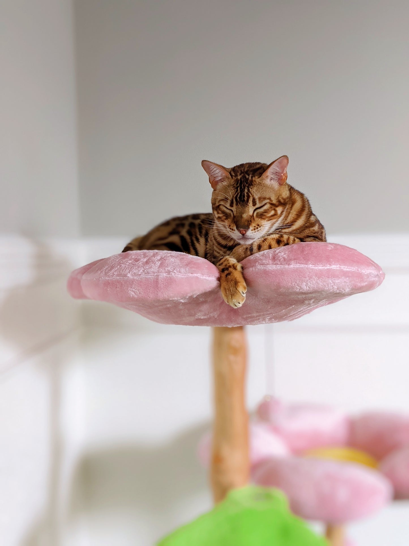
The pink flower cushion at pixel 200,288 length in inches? 15.4 inches
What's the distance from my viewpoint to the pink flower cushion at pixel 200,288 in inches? 33.4 inches
